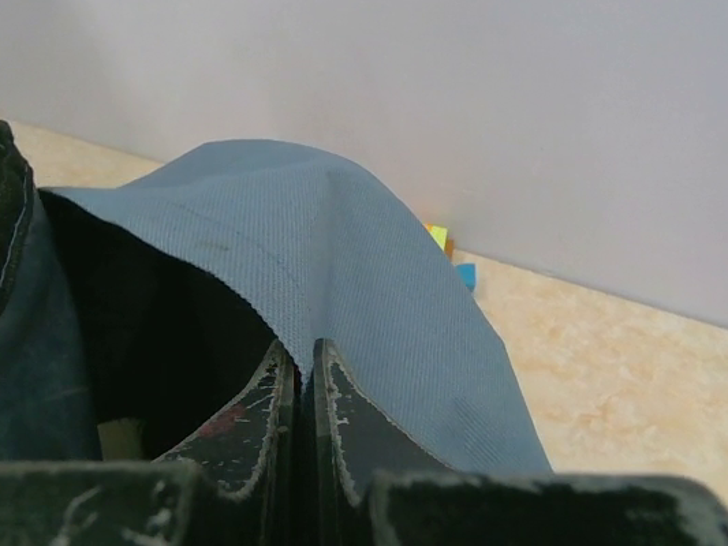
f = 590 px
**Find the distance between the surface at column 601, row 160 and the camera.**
Close to 59.9 cm.

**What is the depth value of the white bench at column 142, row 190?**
I don't see the white bench anywhere in the frame.

